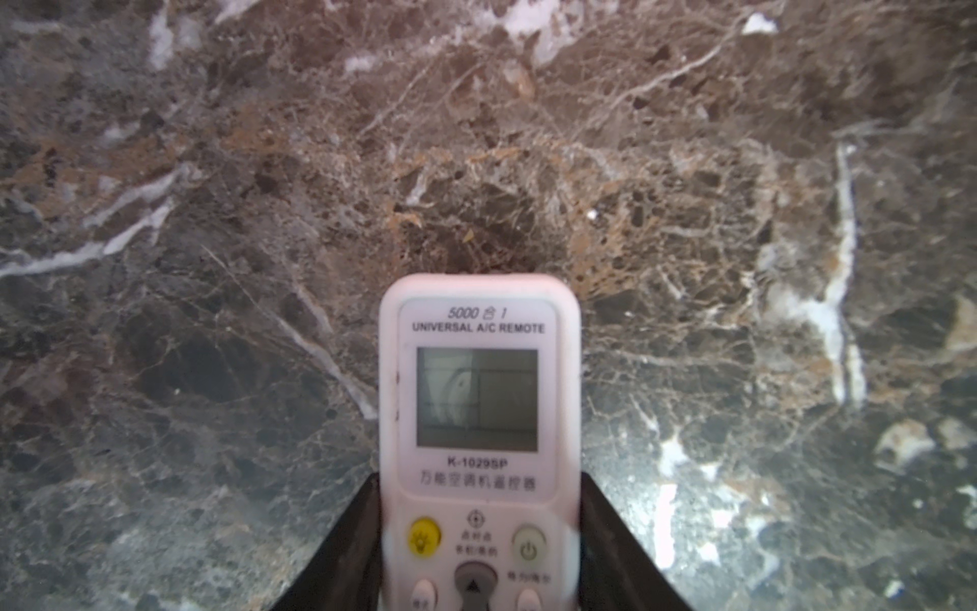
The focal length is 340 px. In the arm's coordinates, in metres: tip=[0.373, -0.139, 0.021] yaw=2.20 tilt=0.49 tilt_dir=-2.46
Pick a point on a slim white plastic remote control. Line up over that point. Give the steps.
Slim white plastic remote control: pixel (479, 403)
Going straight down, the gripper lands at: (475, 492)
Gap right in the picture ≈ 0.001 m
Gap up in the picture ≈ 0.027 m
Picture right, in the arm's axes = (cos(yaw), sin(yaw)) = (cos(2.20), sin(2.20)) = (-0.589, 0.808)
Picture up, in the arm's axes = (-sin(yaw), cos(yaw)) = (-0.808, -0.589)
Move = gap right * picture right + gap up * picture up = 0.001 * (-0.589, 0.808) + 0.027 * (-0.808, -0.589) = (-0.022, -0.015) m
Target = tip + move = (0.373, -0.139) + (-0.022, -0.015) = (0.351, -0.154) m
Length of the move = sqrt((-0.022)^2 + (-0.015)^2) = 0.027 m
Lined up to begin with (within 0.02 m)? 0.027 >= 0.02, so no
